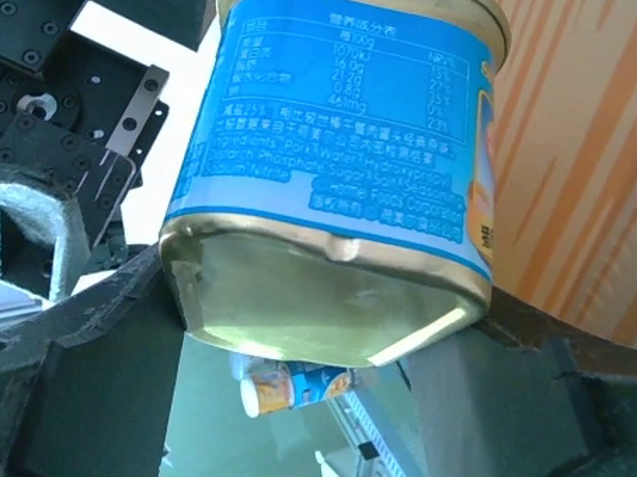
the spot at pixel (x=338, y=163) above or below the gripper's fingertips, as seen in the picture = above
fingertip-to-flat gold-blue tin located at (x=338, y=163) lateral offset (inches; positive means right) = +0.3
